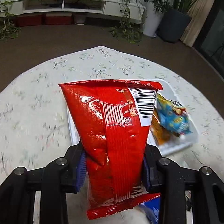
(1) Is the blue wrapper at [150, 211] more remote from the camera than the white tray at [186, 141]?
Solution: no
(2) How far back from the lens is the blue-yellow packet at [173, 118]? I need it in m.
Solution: approx. 0.269 meters
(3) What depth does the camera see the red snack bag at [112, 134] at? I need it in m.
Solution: approx. 0.090 meters
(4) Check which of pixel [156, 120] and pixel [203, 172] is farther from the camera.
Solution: pixel [156, 120]
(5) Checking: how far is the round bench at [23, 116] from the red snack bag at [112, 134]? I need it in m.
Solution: approx. 0.239 meters
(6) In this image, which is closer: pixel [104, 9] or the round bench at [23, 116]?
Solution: the round bench at [23, 116]
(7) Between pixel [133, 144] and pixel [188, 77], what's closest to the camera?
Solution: pixel [133, 144]
